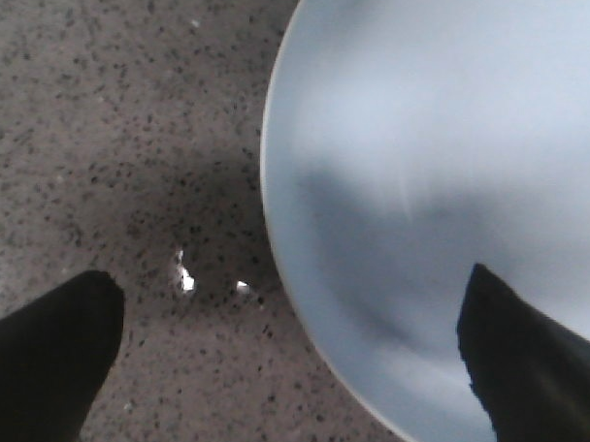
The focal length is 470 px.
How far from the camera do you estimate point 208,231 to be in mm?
156

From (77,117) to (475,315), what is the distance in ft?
0.438

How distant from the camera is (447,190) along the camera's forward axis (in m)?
0.148

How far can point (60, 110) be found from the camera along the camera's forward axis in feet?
0.512

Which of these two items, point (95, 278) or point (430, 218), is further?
point (430, 218)

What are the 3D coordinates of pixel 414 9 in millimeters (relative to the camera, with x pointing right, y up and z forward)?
(36, 64, 142)

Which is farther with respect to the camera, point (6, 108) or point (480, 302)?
point (6, 108)

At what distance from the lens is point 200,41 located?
0.149 m

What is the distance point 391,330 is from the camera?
15.4 cm

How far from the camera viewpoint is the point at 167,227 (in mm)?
157

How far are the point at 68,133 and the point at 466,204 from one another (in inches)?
5.12

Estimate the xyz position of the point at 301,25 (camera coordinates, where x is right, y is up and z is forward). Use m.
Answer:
(0.002, 0.054, 0.129)

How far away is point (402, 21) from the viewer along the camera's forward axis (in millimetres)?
143

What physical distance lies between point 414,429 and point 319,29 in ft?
0.386

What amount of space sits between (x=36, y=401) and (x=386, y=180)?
109 mm

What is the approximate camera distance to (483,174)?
0.480 ft

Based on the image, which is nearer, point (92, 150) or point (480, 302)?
point (480, 302)

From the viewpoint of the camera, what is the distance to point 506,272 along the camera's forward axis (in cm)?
14.9

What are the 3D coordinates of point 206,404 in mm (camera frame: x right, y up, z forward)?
(-30, -62, 164)

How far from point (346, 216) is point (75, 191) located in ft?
0.297

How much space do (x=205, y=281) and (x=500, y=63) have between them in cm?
11.5
